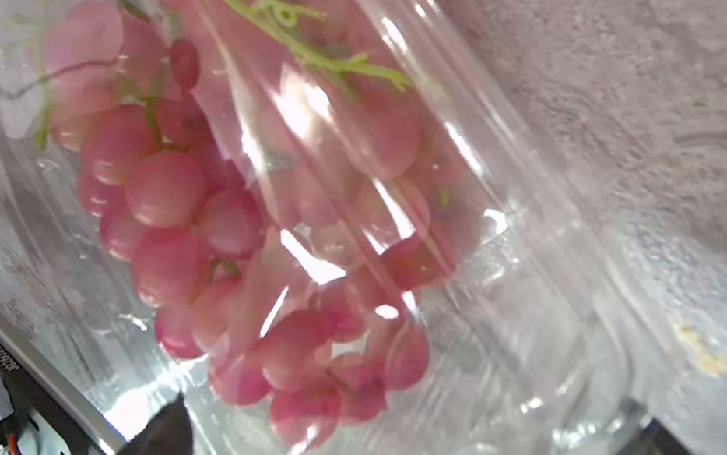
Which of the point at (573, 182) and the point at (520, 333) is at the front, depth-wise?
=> point at (573, 182)
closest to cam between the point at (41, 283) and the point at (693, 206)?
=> point at (693, 206)
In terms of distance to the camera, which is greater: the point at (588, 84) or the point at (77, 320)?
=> point at (77, 320)
